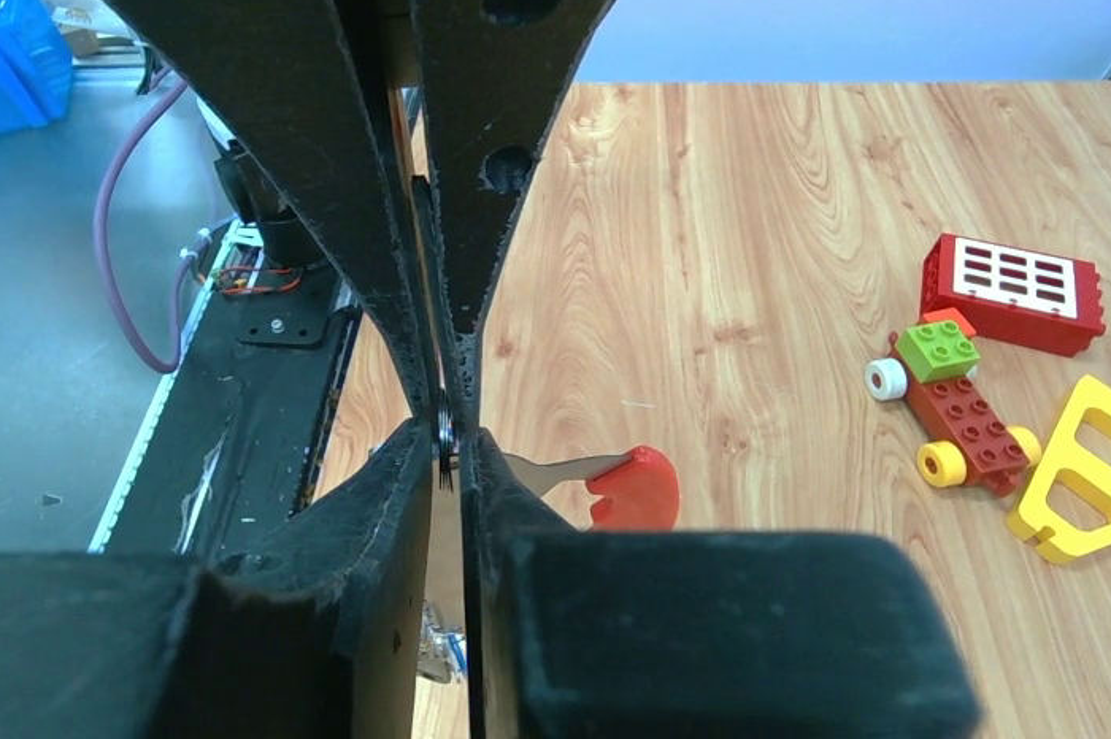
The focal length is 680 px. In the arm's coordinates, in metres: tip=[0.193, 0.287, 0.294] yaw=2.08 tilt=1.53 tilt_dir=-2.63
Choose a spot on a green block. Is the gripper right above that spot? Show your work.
Green block: pixel (940, 354)
Spot straight below the gripper: (445, 436)
Offset right in the picture ~ 0.288 m
Offset up in the picture ~ 0.182 m
Picture right, in the arm's axes = (cos(yaw), sin(yaw)) = (cos(2.08), sin(2.08)) = (-0.487, 0.873)
Picture up, in the arm's axes = (-sin(yaw), cos(yaw)) = (-0.873, -0.487)
Move = offset right * picture right + offset up * picture up = 0.288 * (-0.487, 0.873) + 0.182 * (-0.873, -0.487) = (-0.299, 0.163) m
Goal = tip + move = (0.193, 0.287) + (-0.299, 0.163) = (-0.106, 0.450) m
Distance to move = sqrt((-0.299)**2 + 0.163**2) = 0.341 m
Lined up (within 0.02 m)? 0.341 >= 0.02, so no
